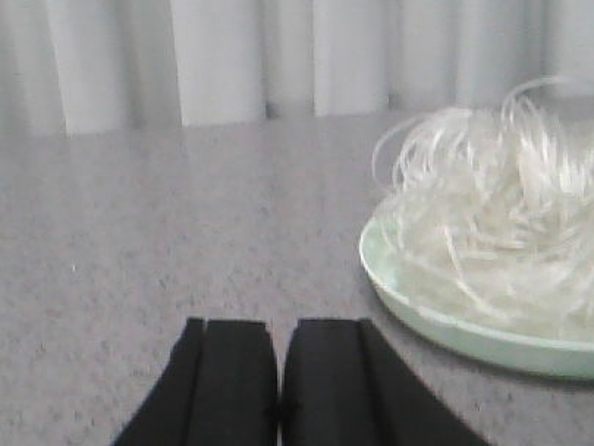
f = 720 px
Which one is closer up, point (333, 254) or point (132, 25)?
Point (333, 254)
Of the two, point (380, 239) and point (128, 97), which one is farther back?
Point (128, 97)
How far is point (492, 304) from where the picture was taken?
280 mm
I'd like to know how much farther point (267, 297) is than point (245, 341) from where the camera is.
250 mm
